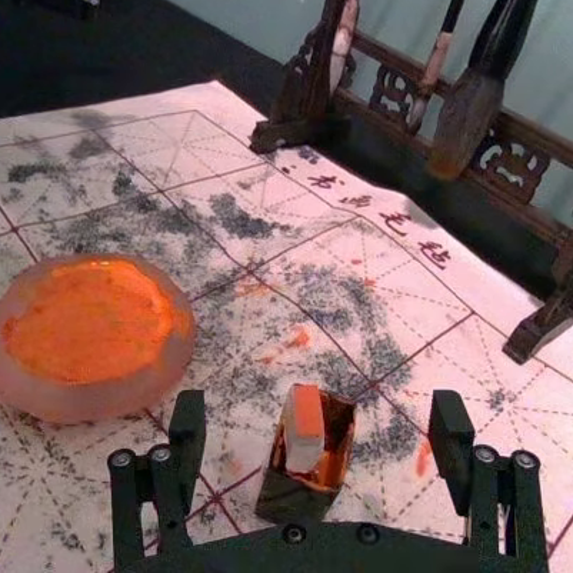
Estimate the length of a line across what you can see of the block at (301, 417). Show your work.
Actual size ≈ 3.0 cm
Endpoints: (298, 383), (307, 473)
Apparent size = √((307 - 298)² + (473 - 383)²) = 90 px
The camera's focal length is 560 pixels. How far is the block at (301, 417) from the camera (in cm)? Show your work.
Distance from the camera = focal length × actual size / apparent size = 560 × 3.0 / 90 = 18.7 cm
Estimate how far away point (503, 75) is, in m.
0.32
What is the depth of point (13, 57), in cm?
51.4
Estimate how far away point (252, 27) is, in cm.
66.1
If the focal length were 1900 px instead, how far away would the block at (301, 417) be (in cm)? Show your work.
Distance from the camera = focal length × actual size / apparent size = 1900 × 3.0 / 90 = 63.3 cm
